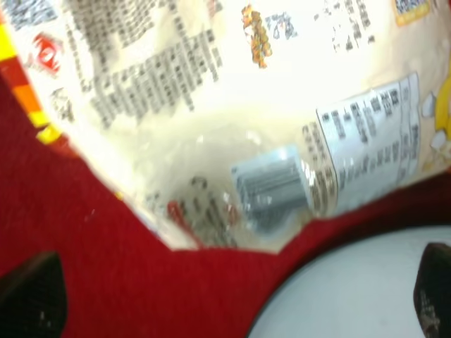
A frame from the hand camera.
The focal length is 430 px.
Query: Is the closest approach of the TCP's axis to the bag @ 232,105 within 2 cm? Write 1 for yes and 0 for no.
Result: 0
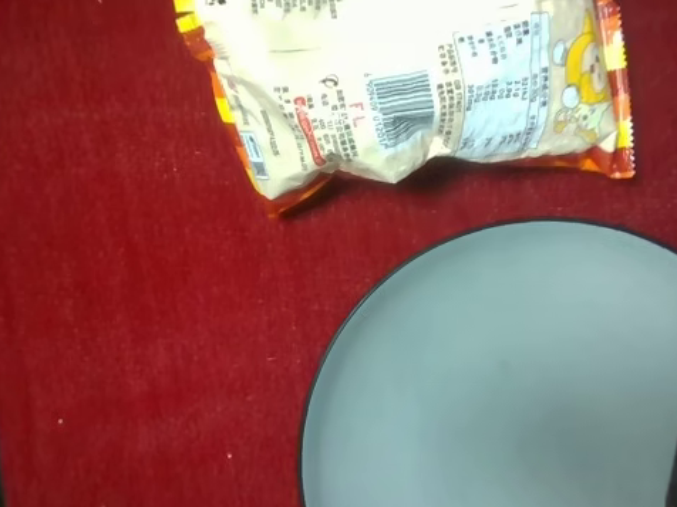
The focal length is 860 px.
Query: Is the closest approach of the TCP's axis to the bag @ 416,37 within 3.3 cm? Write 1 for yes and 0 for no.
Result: 0
